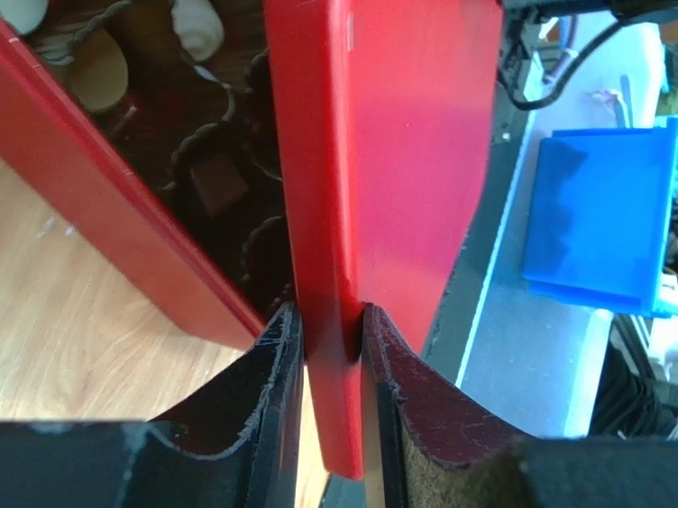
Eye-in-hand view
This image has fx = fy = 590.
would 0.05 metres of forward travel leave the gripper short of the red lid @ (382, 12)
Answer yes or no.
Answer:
no
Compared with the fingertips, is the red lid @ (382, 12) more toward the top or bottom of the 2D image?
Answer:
top
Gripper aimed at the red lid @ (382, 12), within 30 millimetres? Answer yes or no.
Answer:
no
